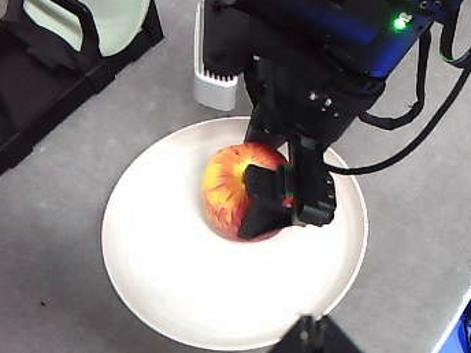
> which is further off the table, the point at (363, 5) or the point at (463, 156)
It's the point at (363, 5).
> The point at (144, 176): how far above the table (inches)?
Its height is 0.9 inches.
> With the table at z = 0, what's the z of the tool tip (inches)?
The tips are 12.4 inches up.
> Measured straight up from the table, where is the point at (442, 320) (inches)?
It's 0.0 inches up.
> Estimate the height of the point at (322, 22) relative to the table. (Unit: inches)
Its height is 8.3 inches.
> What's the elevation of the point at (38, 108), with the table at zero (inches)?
Its height is 0.8 inches.
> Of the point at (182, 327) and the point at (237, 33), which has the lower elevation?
The point at (182, 327) is lower.
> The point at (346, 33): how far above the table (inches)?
Its height is 8.0 inches.
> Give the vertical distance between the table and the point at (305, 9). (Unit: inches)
It's 8.7 inches up.
